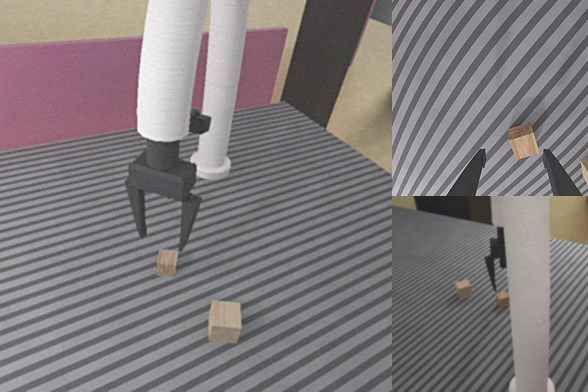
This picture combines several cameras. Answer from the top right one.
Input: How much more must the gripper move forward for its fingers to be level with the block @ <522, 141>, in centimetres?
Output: ~2.3 centimetres.
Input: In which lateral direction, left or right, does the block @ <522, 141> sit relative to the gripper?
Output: Right.
